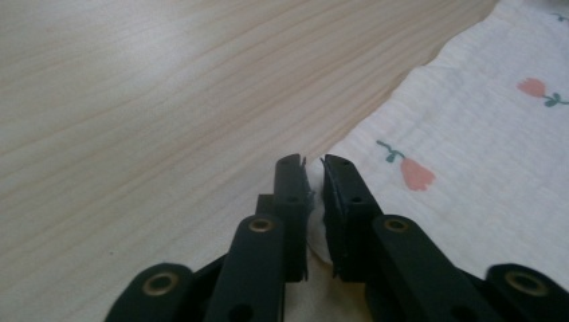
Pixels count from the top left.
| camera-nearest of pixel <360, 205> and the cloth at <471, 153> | Pixel <360, 205> |
